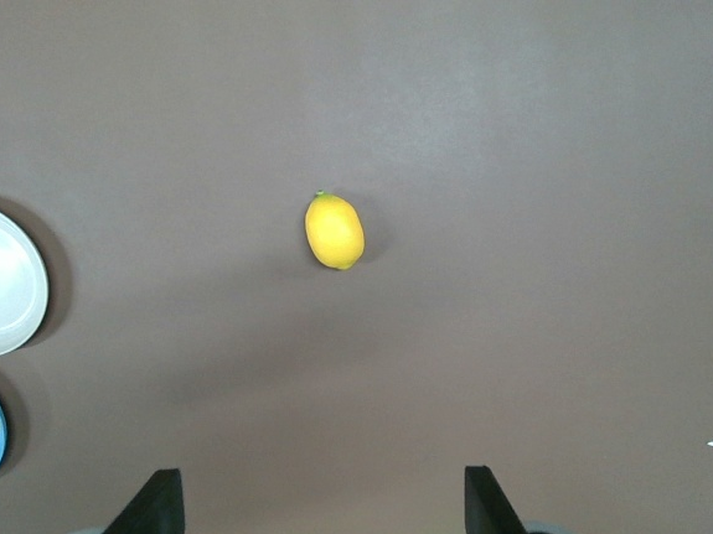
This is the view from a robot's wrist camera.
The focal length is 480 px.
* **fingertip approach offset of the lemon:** 0.373 m
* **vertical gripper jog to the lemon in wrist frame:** 0.088 m up
